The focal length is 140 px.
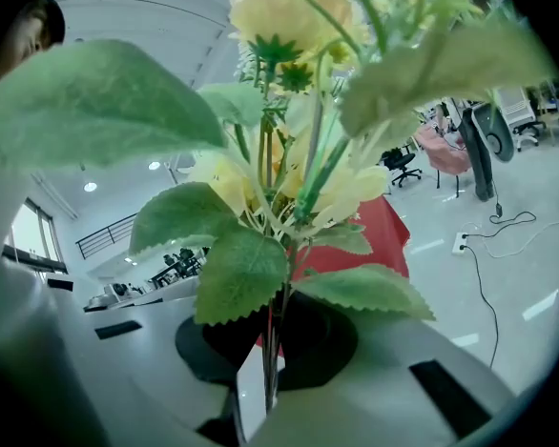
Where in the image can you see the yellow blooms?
[292,30]

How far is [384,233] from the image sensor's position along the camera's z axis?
1.232 feet

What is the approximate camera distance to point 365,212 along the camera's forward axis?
560 millimetres

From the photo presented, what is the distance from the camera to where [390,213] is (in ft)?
1.79

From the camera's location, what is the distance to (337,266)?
0.37 metres

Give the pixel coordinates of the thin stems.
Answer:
(270, 352)

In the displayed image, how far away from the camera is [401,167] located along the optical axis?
7.195ft

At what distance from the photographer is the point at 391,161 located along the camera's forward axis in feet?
7.62
